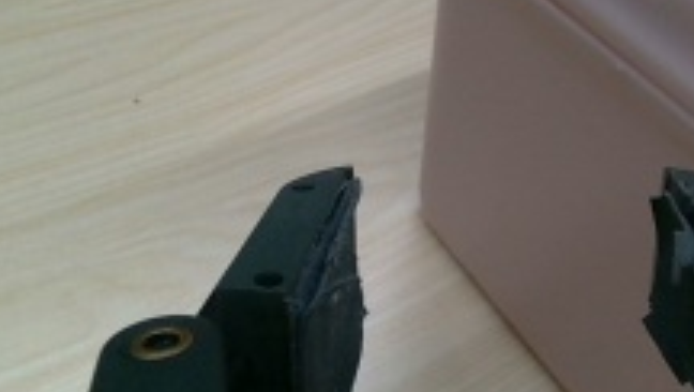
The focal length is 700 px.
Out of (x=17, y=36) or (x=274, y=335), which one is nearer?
(x=274, y=335)

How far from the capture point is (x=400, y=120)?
31.7 cm

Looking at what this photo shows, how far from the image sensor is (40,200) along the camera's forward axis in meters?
0.283

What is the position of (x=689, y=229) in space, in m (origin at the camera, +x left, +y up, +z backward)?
(-0.046, -0.005, -0.088)

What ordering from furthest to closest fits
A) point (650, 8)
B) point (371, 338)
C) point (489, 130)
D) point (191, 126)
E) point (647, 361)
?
point (191, 126)
point (371, 338)
point (489, 130)
point (647, 361)
point (650, 8)

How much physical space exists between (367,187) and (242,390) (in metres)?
0.213

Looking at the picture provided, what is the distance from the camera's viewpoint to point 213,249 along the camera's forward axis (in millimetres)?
268

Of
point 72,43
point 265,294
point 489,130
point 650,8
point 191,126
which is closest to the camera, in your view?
point 265,294

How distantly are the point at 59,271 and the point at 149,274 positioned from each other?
31 millimetres

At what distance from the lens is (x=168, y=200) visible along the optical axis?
0.283 metres

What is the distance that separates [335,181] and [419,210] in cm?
18.4

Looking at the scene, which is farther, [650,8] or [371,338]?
[371,338]

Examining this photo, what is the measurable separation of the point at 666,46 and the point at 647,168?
29 mm

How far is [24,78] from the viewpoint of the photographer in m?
0.329

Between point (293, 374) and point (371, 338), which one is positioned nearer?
point (293, 374)

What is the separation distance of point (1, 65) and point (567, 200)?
0.880 ft

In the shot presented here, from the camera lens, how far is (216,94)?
1.063ft

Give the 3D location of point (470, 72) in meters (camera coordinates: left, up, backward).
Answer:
(-0.036, 0.036, -0.201)

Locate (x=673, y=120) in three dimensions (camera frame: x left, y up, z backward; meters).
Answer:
(-0.067, 0.016, -0.136)

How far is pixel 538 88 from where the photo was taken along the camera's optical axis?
174 mm

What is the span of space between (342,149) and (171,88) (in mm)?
84

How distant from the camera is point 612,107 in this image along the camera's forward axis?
0.152m

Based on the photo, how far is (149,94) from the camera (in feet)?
1.064
